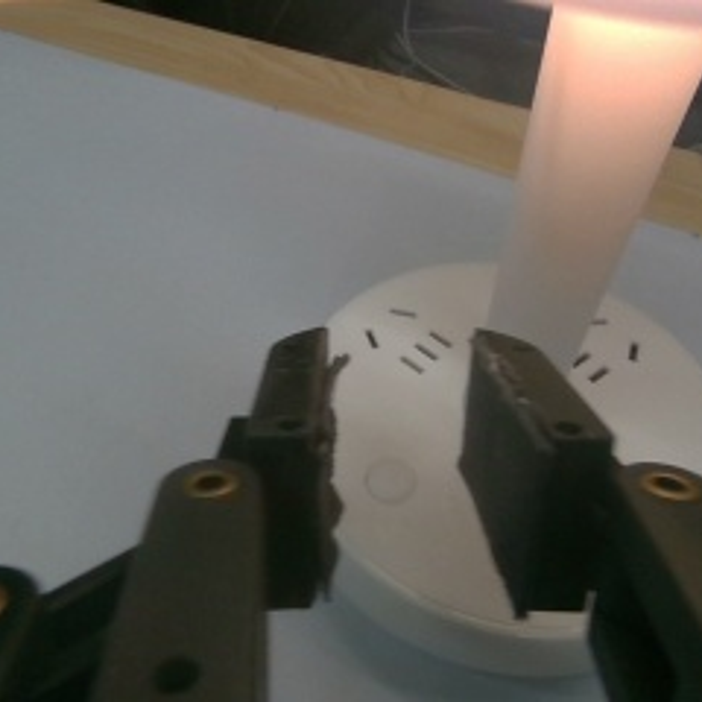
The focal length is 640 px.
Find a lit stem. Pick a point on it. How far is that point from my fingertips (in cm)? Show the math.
Where the fingertips would meet: at (385, 387), depth ≈ 11.2 cm
Lit stem: at (595, 191), depth ≈ 10.4 cm
Forward = object depth - fingertip depth = 10.4 - 11.2 = -0.8 cm
Right of the fingertips ≈ 3.4 cm
Down from the fingertips ≈ -3.3 cm
Distance = √(forward² + right² + down²) = √((-0.8)² + 3.4² + (-3.3)²) = 4.8 cm
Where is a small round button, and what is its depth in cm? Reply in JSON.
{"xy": [390, 478], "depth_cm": 15.5}
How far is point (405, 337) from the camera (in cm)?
18.3
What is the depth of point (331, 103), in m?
0.356
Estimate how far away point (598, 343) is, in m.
0.180
